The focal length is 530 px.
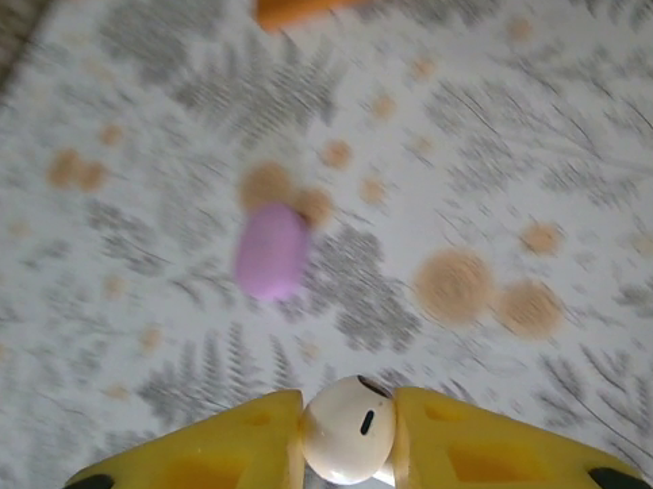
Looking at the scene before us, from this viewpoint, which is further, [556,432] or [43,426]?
[43,426]

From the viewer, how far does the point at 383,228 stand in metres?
0.318

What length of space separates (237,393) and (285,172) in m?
0.147

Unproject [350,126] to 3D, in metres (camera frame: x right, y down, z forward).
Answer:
(0.016, -0.079, 0.348)

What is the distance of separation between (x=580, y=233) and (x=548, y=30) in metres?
0.127

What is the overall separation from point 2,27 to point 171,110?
0.318 metres

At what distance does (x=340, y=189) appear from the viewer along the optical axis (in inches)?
13.34

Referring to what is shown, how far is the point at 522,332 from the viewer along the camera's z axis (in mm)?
270

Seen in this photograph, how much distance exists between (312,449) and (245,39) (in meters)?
0.383

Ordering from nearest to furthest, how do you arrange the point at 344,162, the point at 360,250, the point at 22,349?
the point at 360,250, the point at 344,162, the point at 22,349

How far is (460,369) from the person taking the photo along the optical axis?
279 millimetres

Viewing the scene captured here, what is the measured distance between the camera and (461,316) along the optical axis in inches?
11.25

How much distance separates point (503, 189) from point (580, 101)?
2.56 inches

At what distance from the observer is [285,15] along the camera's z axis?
38.3cm

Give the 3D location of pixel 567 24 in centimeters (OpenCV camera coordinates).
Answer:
(14.3, -13.0, 30.0)

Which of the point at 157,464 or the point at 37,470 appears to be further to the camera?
the point at 37,470

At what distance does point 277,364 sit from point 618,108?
0.797 feet

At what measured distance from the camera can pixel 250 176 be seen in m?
0.373

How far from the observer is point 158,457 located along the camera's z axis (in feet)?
0.231

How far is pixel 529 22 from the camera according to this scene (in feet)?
1.019

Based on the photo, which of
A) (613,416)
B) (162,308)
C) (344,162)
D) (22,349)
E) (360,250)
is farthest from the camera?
(22,349)

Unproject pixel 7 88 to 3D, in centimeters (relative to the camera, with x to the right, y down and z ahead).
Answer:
(-33.1, -16.2, 54.4)

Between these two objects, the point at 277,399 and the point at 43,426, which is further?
the point at 43,426
